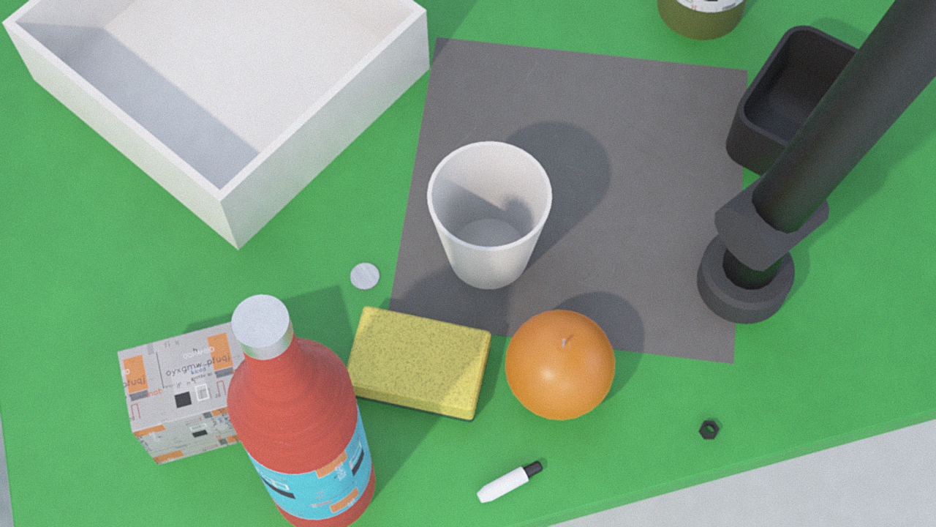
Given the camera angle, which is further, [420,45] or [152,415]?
[420,45]

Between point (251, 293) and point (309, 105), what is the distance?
0.18 m

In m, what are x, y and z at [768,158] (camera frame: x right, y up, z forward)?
(0.241, 0.084, 1.014)

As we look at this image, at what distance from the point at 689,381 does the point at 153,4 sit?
1.865 ft

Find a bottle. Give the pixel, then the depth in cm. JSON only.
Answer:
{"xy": [298, 419], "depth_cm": 73.1}

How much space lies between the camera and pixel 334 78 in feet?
3.55

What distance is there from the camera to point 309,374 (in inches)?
28.44

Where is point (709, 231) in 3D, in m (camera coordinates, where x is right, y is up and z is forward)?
(0.194, 0.026, 1.019)

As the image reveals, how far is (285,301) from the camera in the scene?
3.270ft

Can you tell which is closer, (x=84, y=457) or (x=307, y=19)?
(x=84, y=457)

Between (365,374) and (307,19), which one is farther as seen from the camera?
(307,19)

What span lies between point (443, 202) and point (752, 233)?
0.770ft

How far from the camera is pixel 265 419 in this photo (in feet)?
2.39

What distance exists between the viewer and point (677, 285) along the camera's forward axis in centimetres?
99.9

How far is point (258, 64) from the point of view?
3.577 feet

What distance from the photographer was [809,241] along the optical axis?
1016 millimetres

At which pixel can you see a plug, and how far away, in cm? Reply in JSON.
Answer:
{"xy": [509, 481], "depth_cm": 92.0}

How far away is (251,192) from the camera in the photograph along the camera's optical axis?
0.97 meters

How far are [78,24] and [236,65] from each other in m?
0.14
